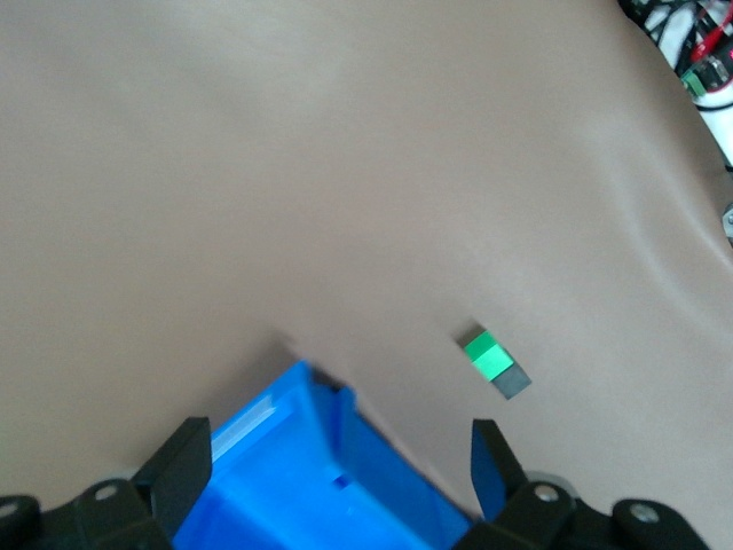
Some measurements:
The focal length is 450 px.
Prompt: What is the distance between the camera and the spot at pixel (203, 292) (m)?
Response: 0.492 meters

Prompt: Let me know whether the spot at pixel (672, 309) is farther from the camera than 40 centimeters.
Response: Yes

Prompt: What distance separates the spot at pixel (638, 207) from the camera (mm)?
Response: 469 millimeters

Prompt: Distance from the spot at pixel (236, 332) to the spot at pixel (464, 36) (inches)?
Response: 15.4 inches

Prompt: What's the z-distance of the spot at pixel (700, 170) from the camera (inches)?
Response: 18.0 inches

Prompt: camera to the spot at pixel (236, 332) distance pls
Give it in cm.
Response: 50.6 centimeters

